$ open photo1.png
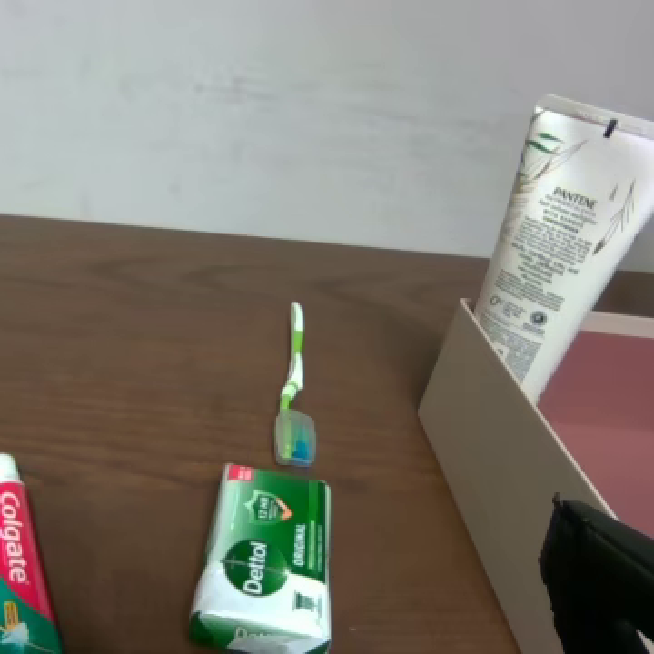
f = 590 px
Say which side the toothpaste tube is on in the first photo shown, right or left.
left
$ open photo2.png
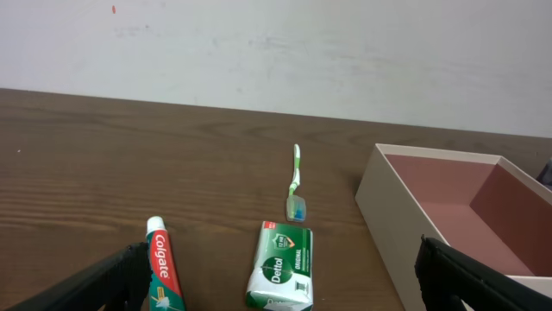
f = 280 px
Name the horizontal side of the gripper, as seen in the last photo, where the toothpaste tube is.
left
